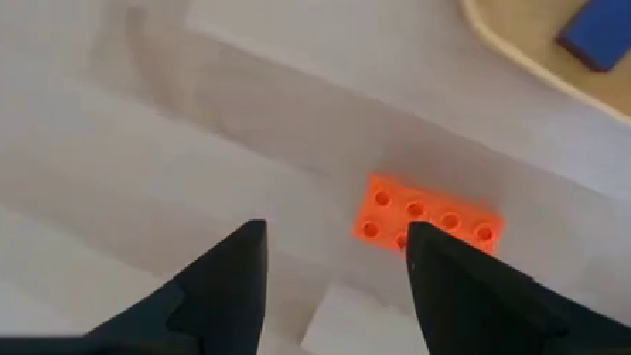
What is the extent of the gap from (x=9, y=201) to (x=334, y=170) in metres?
0.21

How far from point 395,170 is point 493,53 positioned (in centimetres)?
7.3

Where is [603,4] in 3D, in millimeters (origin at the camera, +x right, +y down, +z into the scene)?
(122, -73, 193)

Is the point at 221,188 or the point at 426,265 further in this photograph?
the point at 221,188

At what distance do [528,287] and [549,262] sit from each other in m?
0.18

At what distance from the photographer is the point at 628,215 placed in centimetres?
21.9

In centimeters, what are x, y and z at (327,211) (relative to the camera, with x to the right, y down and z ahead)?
(0.6, 1.8, 24.3)

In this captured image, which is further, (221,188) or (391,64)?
(221,188)

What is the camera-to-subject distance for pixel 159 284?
26.7 centimetres

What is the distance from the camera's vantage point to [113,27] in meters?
0.25

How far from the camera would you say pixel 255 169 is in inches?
9.67

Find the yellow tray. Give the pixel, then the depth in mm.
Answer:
[577,70], 211 mm

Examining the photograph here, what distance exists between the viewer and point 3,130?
26.9 centimetres

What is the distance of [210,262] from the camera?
0.257ft

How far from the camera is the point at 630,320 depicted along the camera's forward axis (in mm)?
227

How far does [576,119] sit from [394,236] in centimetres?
10.2

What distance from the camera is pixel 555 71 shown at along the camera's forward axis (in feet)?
0.70

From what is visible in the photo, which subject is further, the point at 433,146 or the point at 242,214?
the point at 242,214
